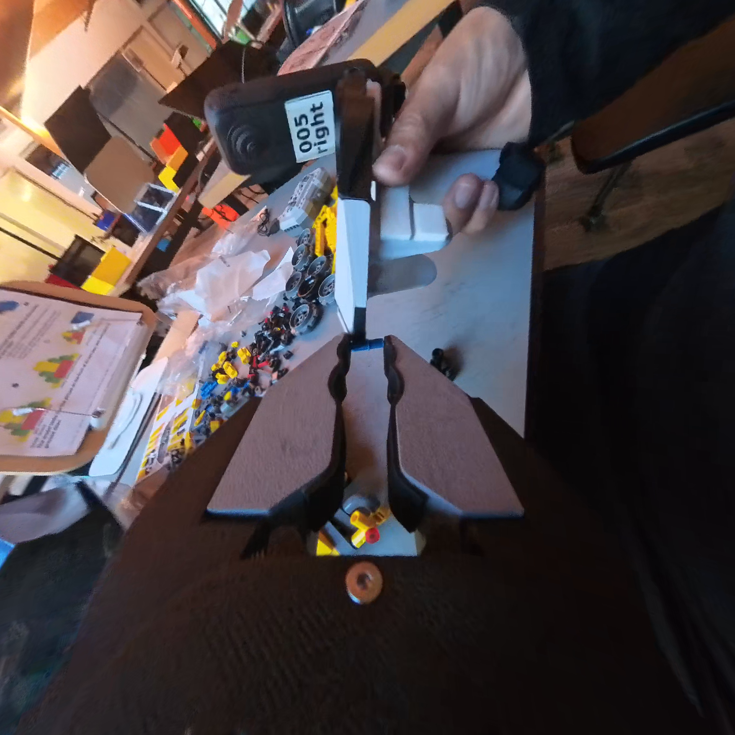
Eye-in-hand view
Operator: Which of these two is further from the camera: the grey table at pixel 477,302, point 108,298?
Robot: Point 108,298.
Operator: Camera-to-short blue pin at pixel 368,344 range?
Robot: 153 mm.
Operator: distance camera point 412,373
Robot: 105 mm.
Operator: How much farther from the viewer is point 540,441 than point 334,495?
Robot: 126 mm.
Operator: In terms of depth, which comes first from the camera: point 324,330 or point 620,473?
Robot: Point 620,473.
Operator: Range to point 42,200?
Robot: 4715 mm.
